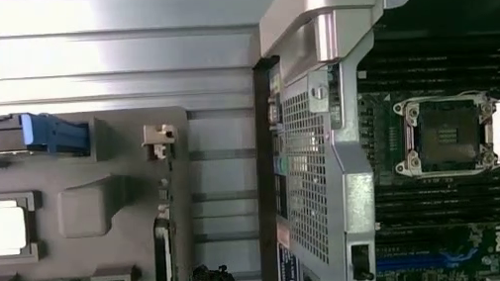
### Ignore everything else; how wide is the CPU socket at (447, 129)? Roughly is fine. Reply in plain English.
About 8 cm.

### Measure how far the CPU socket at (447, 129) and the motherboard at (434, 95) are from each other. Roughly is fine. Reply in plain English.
Close to 3 cm.

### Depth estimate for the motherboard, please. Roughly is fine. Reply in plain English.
About 36 cm.

